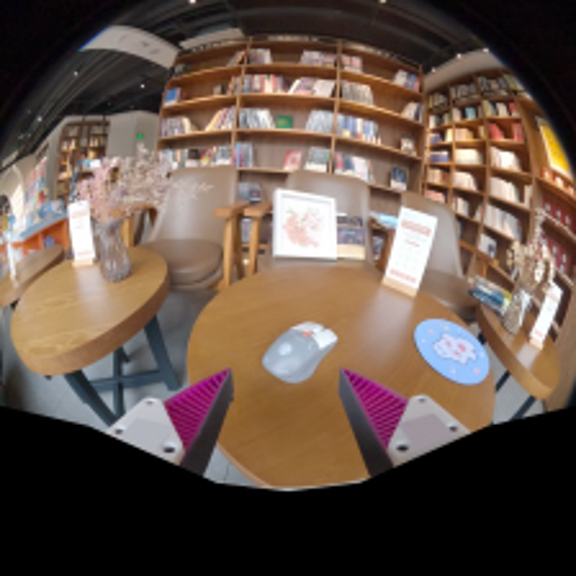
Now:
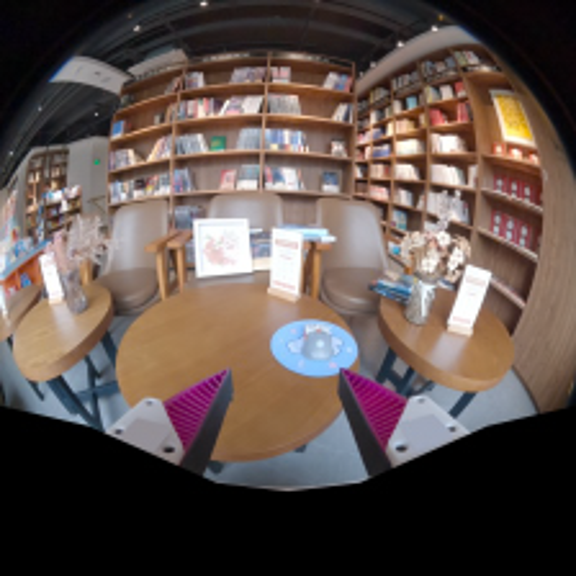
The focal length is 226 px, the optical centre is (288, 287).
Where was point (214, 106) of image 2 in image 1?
[283, 84]
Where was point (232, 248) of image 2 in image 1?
[316, 228]
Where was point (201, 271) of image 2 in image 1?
[280, 249]
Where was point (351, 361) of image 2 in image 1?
[486, 367]
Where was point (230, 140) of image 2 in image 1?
[297, 120]
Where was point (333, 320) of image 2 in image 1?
[456, 321]
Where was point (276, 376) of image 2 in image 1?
[436, 386]
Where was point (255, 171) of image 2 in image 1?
[325, 155]
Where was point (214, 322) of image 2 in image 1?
[336, 312]
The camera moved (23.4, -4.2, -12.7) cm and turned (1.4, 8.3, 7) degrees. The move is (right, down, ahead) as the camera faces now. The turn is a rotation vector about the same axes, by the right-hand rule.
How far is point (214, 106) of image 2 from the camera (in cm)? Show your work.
In image 1: (283, 84)
Lens distortion: too large to triangulate
Estimated depth ~ 149.2 cm
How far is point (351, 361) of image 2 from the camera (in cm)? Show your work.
In image 1: (486, 367)
Lens distortion: too large to triangulate
Estimated depth ~ 46.9 cm
